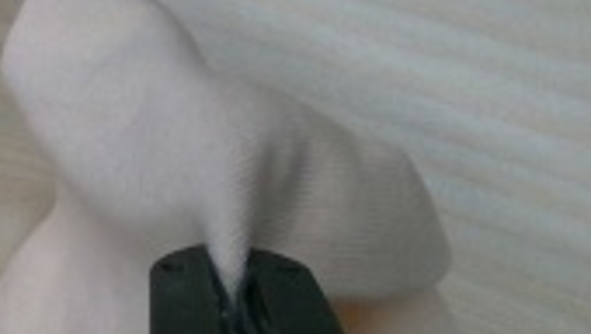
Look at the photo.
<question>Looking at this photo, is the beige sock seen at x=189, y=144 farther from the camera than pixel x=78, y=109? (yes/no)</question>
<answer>no</answer>
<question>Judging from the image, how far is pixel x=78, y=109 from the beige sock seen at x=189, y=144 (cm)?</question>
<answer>3.3 cm</answer>
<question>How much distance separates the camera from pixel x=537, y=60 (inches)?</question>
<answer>7.5 in</answer>
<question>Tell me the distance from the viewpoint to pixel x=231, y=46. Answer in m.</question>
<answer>0.190 m</answer>
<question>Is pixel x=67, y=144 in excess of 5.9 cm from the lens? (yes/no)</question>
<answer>yes</answer>
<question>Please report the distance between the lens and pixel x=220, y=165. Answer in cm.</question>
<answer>11.7 cm</answer>
